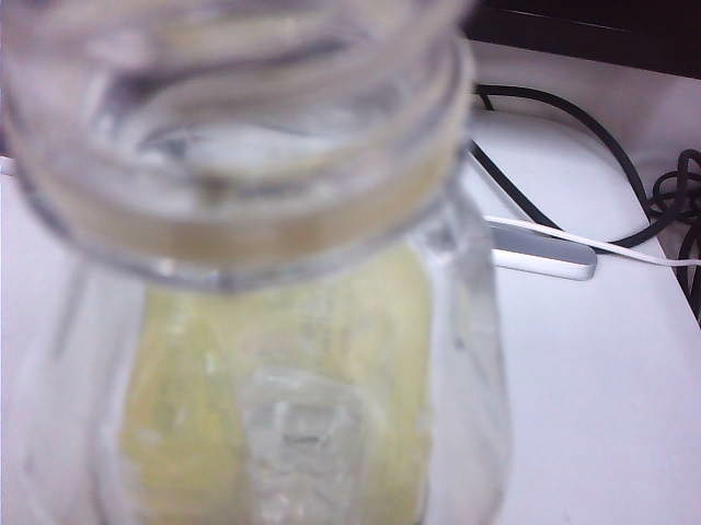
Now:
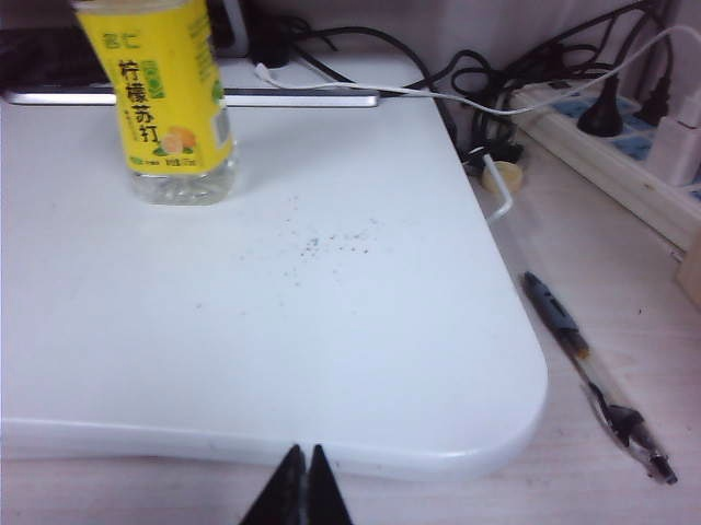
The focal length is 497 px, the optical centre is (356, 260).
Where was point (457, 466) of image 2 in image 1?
out of view
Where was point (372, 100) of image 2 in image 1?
[582, 269]
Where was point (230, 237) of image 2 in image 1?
out of view
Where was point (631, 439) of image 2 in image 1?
out of view
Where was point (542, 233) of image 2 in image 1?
out of view
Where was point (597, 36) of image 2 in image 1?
out of view
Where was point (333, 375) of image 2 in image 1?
out of view
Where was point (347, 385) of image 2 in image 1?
out of view
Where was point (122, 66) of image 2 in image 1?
out of view
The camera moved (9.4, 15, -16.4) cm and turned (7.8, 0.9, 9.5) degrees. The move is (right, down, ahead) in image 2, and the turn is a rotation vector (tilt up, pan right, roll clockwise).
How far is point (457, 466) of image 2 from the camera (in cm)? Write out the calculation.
Same point in image 1: out of view, so can't triangulate
Depth: about 17.4 cm
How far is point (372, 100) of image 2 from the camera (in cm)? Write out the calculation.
Same point in image 1: (582, 269)
Lens distortion: small
Corrected for the turn = (582, 269) rotated by (-7.8, -0.9, -9.5) degrees = (578, 300)
Shift in x = 578 - 372 = 206 px
Pixels from centre = 578 - 356 = 222 px
Depth = (focal length * move right - pixels from centre * move ahead) / shift = (497 * 9.4 - 222 * (-16.4)) / 206 = (4671.8 - (-3640.8)) / 206 = 8312.6 / 206 = 40.4 cm
